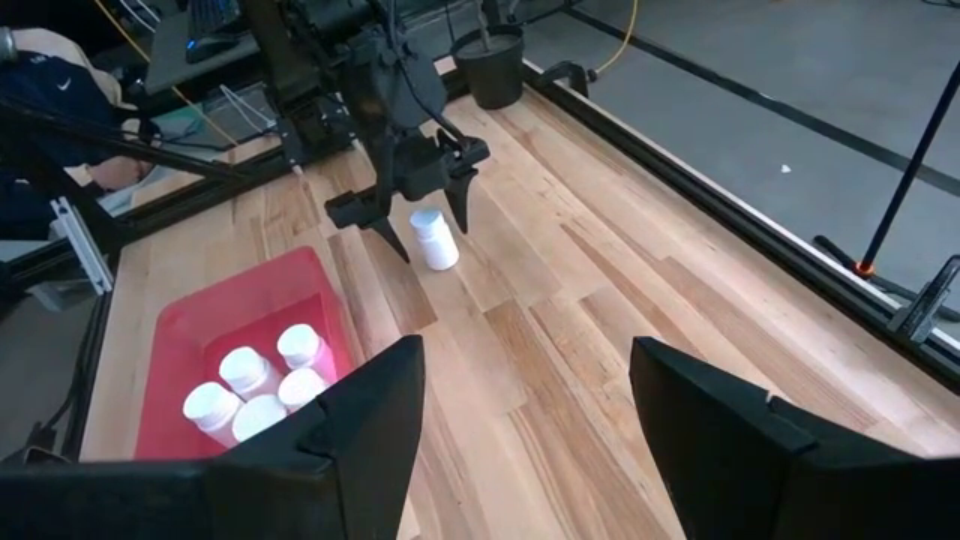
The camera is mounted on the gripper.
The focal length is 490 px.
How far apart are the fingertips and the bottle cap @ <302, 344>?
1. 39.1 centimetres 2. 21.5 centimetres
1
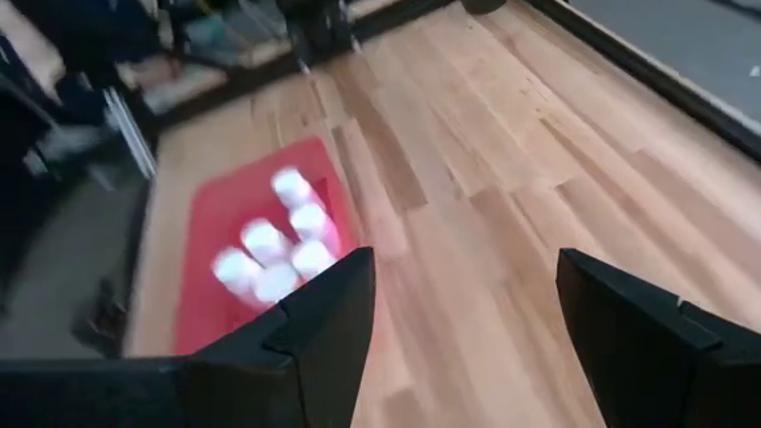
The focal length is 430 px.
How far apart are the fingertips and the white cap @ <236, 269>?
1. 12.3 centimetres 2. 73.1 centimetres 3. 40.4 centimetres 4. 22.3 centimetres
3
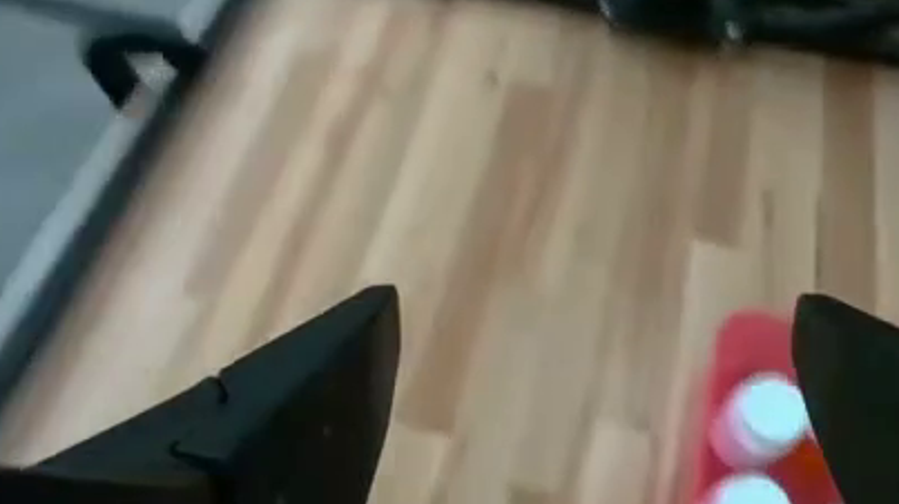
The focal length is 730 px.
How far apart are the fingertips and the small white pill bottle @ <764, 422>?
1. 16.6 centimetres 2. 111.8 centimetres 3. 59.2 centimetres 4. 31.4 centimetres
4
